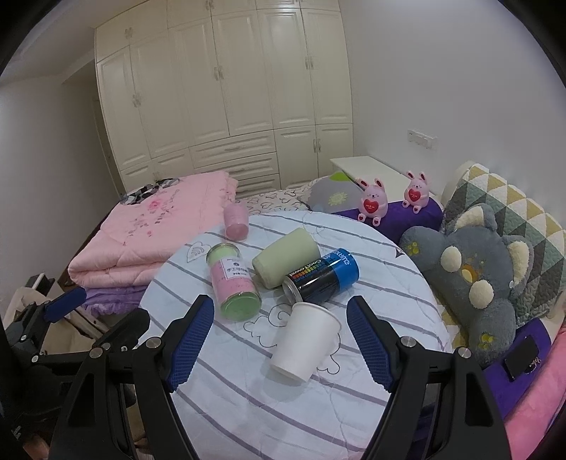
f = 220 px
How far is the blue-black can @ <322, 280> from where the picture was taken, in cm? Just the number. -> 30.8
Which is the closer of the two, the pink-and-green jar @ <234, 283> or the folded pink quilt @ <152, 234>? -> pink-and-green jar
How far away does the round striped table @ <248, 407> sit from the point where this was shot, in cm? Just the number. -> 21.2
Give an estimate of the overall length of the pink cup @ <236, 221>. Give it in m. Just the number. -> 0.094
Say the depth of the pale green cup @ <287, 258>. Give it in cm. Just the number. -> 35.3
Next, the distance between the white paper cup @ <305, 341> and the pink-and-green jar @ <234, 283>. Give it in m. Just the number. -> 0.136
